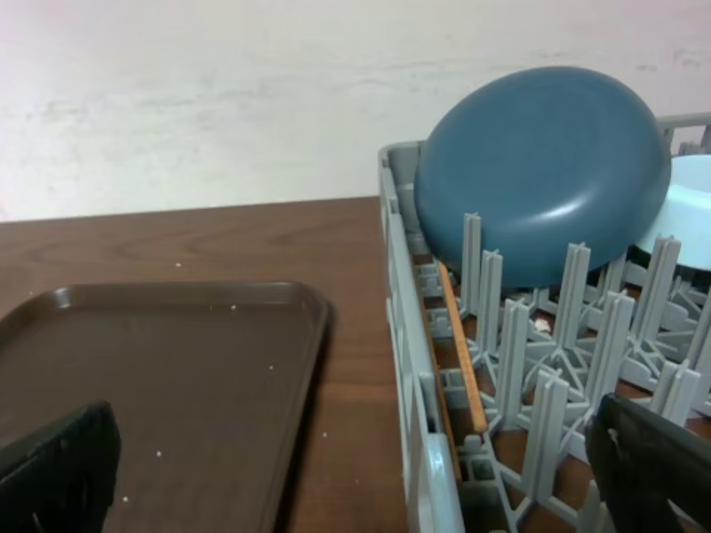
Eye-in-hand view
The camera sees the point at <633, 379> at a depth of 29.9 centimetres.
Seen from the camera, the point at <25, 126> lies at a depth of 60.2 centimetres.
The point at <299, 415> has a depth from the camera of 31.0 centimetres.
